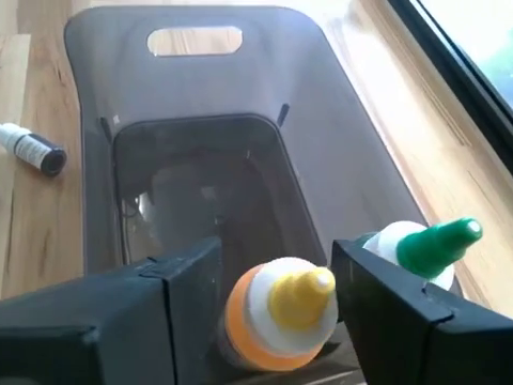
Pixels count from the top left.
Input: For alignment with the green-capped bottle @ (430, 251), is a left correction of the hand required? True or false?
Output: False.
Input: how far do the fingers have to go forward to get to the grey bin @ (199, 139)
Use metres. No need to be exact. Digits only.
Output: 0.15
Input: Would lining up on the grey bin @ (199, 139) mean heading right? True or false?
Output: False.
